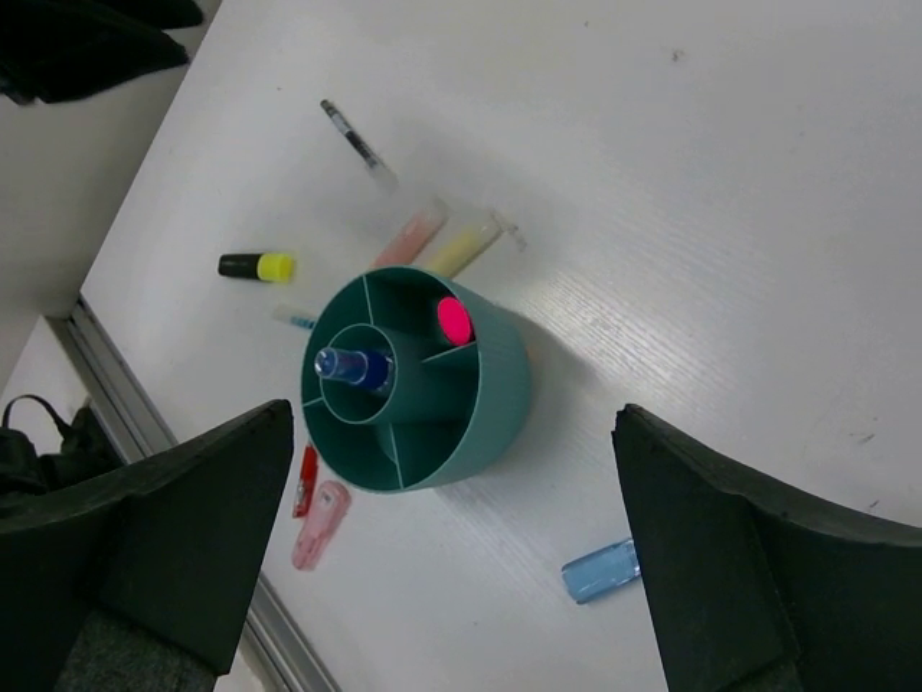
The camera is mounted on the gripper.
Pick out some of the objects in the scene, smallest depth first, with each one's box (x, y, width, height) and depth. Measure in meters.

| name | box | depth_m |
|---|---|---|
| pink marker | [437, 297, 37, 49] | 0.325 |
| blue marker | [314, 346, 79, 50] | 0.327 |
| teal round pen holder | [301, 267, 231, 226] | 0.393 |
| yellow highlighter | [424, 212, 80, 66] | 0.452 |
| pale pink tube | [372, 198, 76, 70] | 0.480 |
| pink marker | [292, 480, 60, 91] | 0.482 |
| red pen | [292, 443, 26, 76] | 0.508 |
| black pen | [320, 99, 76, 90] | 0.522 |
| yellow highlighter | [218, 252, 77, 31] | 0.554 |

